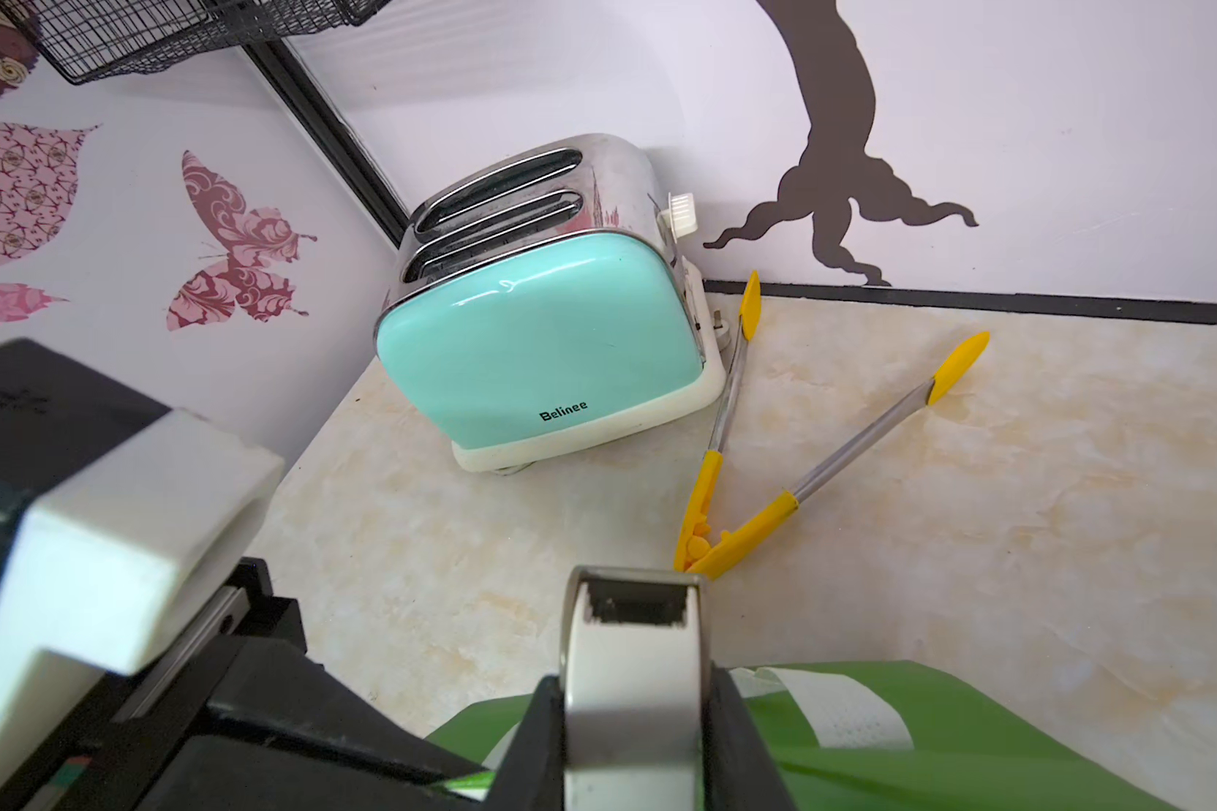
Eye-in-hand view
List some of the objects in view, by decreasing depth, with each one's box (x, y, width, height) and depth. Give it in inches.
1. yellow metal tongs: [674, 272, 316, 307]; 14.7 in
2. turquoise toaster: [375, 135, 350, 336]; 14.0 in

